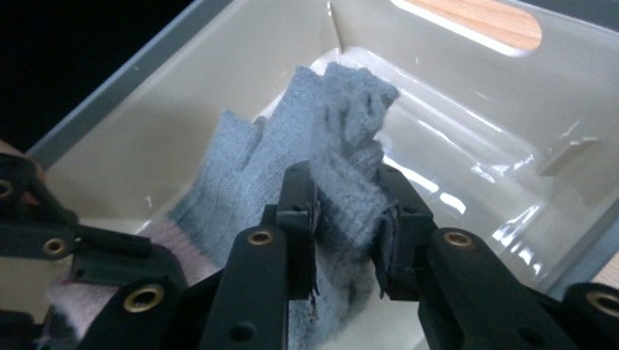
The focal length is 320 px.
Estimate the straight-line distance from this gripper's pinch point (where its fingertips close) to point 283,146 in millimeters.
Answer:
27

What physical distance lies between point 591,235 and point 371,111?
0.067 meters

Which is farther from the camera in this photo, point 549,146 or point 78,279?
point 549,146

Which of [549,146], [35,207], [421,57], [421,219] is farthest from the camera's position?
[421,57]

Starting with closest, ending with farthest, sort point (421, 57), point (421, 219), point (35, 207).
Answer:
1. point (421, 219)
2. point (35, 207)
3. point (421, 57)

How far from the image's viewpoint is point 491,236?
0.161 meters

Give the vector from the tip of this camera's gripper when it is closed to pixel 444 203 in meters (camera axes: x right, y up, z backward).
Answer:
(0.065, -0.009, -0.060)

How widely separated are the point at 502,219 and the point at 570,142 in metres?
0.047

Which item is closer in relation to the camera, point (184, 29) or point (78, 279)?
point (78, 279)

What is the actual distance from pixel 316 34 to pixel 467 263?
0.200m

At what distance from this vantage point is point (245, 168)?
5.08 inches

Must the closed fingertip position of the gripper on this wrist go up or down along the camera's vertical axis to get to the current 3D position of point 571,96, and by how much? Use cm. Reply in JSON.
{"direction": "up", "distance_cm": 3.9}

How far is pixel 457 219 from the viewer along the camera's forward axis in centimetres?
16.8

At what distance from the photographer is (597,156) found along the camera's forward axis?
131 mm

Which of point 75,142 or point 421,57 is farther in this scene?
point 421,57

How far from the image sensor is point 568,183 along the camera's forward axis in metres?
0.154

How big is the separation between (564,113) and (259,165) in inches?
5.27

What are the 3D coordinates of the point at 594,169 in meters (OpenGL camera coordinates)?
(0.122, 0.002, -0.134)

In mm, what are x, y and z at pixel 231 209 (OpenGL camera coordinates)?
(-31, -14, -125)

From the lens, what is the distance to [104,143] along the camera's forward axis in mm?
176

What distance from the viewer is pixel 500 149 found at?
174 mm

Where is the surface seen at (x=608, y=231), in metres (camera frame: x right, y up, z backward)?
(0.075, -0.014, -0.080)

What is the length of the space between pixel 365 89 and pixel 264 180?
49mm

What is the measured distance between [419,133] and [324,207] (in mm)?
127

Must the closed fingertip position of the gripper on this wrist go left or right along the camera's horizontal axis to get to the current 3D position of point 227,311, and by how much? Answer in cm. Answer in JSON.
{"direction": "left", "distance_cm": 2.2}

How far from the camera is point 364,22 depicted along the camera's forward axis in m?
0.205

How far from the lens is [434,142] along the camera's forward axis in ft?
0.617
